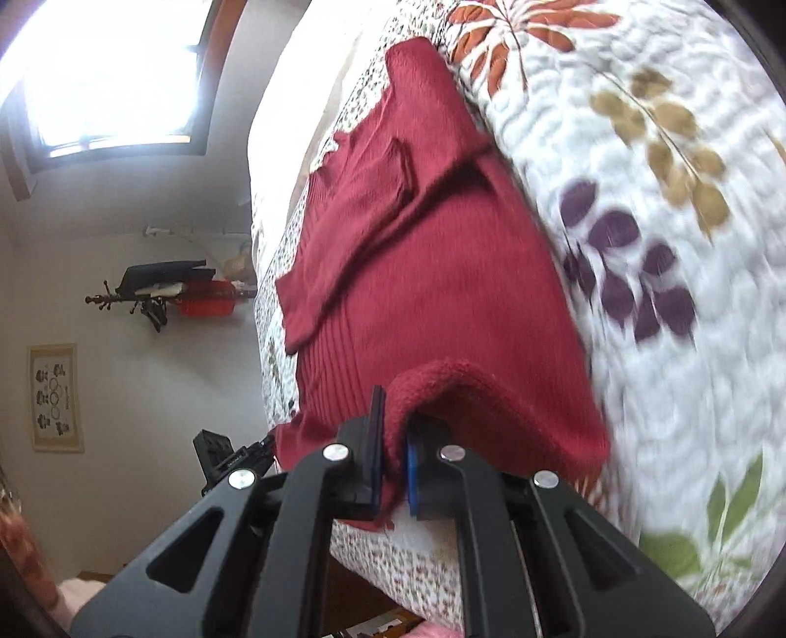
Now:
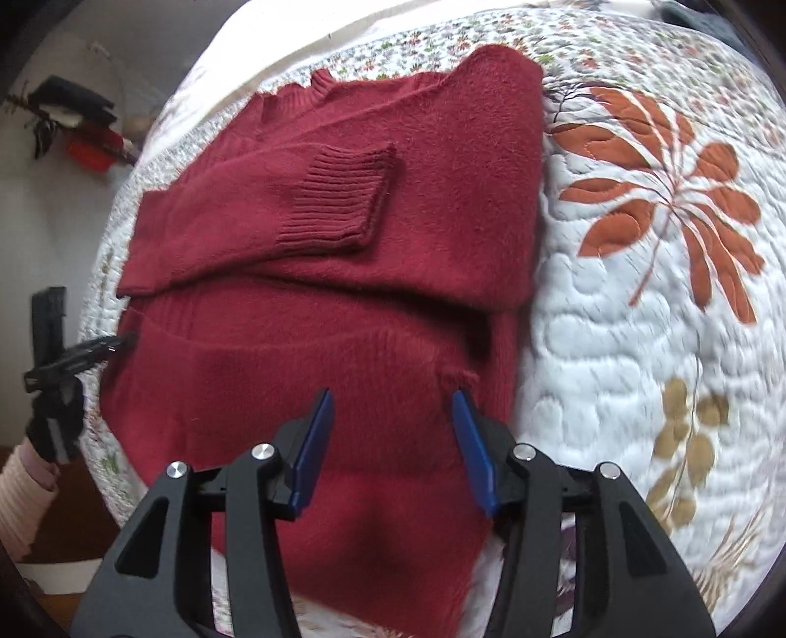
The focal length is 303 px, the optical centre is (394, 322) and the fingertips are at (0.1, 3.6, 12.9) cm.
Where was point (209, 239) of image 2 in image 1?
[334, 262]
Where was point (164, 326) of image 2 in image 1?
[331, 340]
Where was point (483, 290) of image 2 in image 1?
[457, 153]
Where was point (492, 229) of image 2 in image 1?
[449, 125]
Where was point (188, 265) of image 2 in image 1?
[328, 287]
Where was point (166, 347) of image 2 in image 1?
[337, 351]
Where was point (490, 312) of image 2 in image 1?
[470, 161]
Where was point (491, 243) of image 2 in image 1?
[452, 132]
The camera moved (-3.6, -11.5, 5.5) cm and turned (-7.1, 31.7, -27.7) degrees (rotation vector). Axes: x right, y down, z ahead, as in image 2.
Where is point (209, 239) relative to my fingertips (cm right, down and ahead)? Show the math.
Match in image 1: (334, 262)
Lens distortion: too large to triangulate
Depth ≈ 22.3 cm
Right of the camera ≈ -16.3 cm
Down from the camera ≈ -7.3 cm
From the fingertips = (right, down, depth) − fingertips = (-16.3, -7.3, 22.3) − (0.1, 3.6, 12.9) = (-16.4, -10.9, 9.4) cm
Would the fingertips close on that exact spot? no
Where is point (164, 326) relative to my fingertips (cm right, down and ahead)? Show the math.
Match in image 1: (331, 340)
Lens distortion: large, but it has little effect on this depth
With the camera's turn undone = (331, 340) rotated by (7.1, -31.7, 27.7) degrees = (123, 210)
Parallax in y = 210 − 326 = -116 px
Pixels from centre = 210 − 322 = -112 px
Depth = (focal length × move down − pixels from centre × move ahead) / parallax = (303 × (-11.5) − (-112) × 5.5) / (-116) = (-3484.5 − (-616)) / (-116) = -2868.5 / (-116) = 24.7 cm
Right of the camera ≈ -23.9 cm
Down from the camera ≈ 0.4 cm
From the fingertips = (right, down, depth) − fingertips = (-23.9, 0.4, 24.7) − (0.1, 3.6, 12.9) = (-24.0, -3.2, 11.8) cm
Would the fingertips close on that exact spot? no
